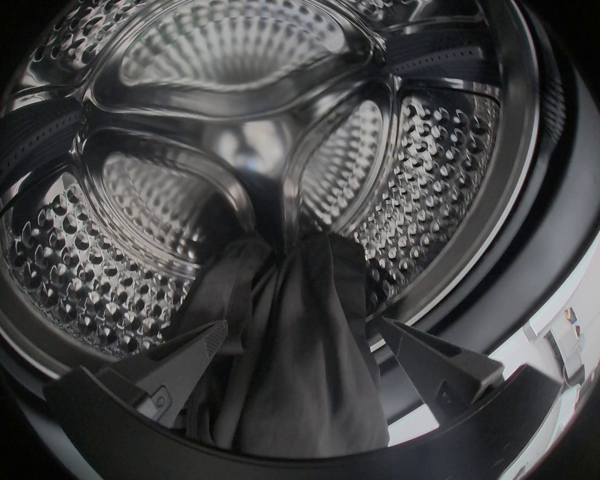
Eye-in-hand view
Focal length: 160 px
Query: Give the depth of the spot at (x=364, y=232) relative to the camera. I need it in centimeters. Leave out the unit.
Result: 30
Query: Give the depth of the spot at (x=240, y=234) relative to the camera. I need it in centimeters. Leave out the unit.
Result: 24
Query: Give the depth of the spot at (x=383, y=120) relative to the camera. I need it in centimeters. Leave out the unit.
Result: 22
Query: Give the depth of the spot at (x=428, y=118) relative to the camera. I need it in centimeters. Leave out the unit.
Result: 17
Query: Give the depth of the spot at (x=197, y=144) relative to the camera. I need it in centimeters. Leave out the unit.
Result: 15
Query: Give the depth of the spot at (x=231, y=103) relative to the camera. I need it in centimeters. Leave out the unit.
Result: 13
